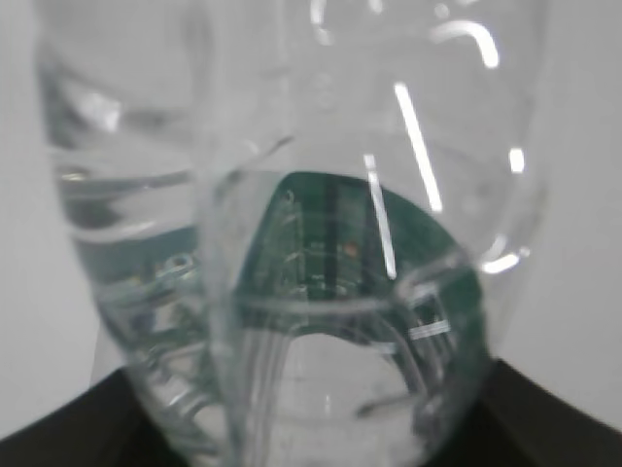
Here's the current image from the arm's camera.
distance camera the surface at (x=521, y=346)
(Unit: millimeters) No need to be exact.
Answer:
261
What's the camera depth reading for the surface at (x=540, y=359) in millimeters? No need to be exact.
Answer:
255
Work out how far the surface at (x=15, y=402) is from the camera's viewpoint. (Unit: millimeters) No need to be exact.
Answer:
349
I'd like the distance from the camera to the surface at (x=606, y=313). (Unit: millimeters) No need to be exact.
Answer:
235
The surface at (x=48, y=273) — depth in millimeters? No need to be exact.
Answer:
359
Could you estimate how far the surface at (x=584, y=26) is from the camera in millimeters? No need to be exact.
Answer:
258
